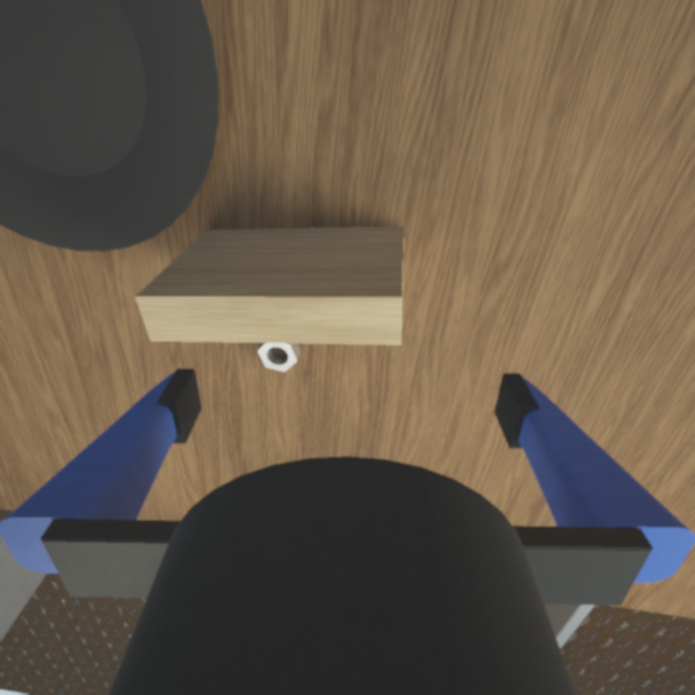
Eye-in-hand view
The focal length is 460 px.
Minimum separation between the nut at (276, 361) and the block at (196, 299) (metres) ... 0.051
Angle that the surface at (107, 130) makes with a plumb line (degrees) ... 90
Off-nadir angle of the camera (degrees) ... 34
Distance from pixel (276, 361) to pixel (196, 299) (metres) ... 0.130
